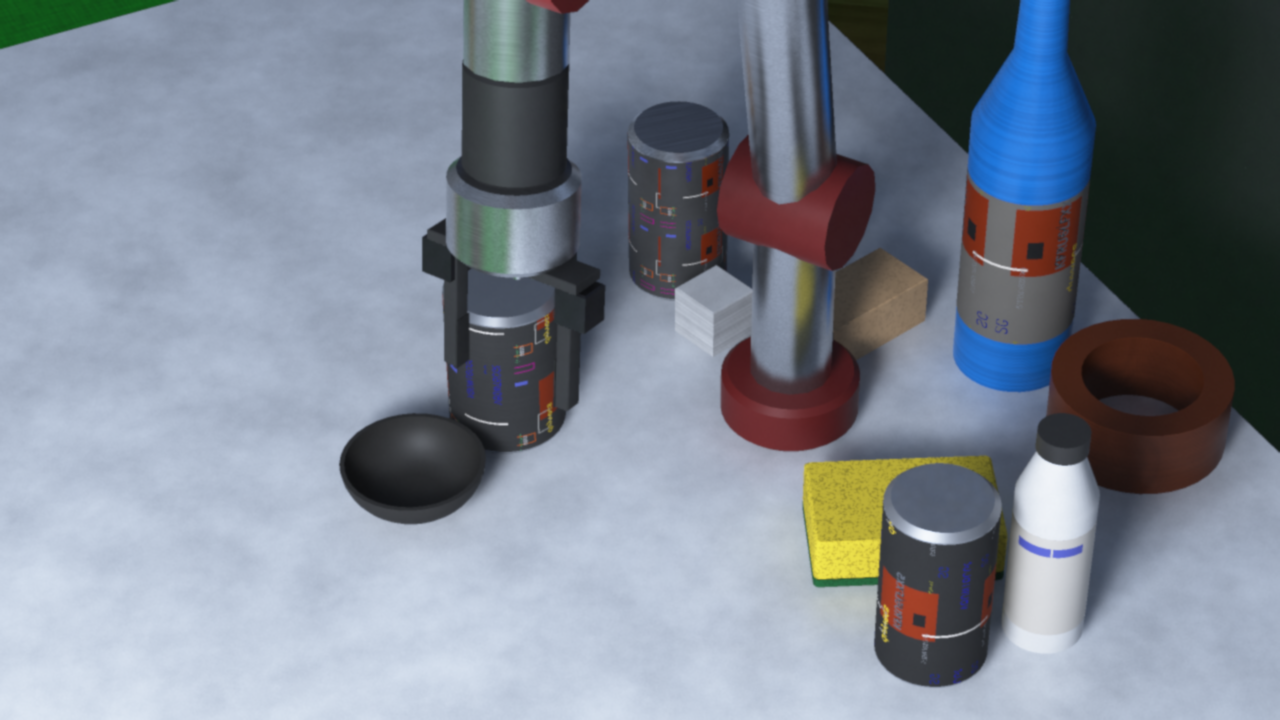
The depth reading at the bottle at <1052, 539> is 6 ft.
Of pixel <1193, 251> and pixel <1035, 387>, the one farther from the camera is pixel <1193, 251>.
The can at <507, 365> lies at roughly 6 ft from the camera.
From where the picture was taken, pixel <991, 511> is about 5 ft away.
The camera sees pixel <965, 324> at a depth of 6 ft.
